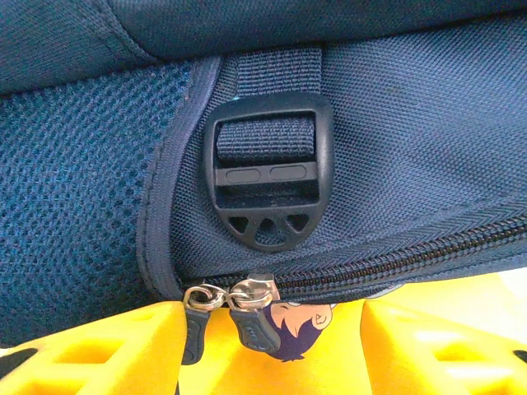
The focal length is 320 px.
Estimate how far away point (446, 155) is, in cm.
8.4
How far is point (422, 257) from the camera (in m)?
0.084
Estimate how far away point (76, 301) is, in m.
0.101
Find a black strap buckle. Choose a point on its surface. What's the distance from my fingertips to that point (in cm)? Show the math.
Where the fingertips would meet: pixel (272, 319), depth ≈ 9.3 cm
Black strap buckle: pixel (244, 209), depth ≈ 8.4 cm
Forward = object depth − fingertip depth = 8.4 − 9.3 = -0.9 cm
Right of the fingertips ≈ -0.7 cm
Down from the fingertips ≈ -3.2 cm
Straight-line distance = √(forward² + right² + down²) = √((-0.9)² + (-0.7)² + (-3.2)²) = 3.4 cm
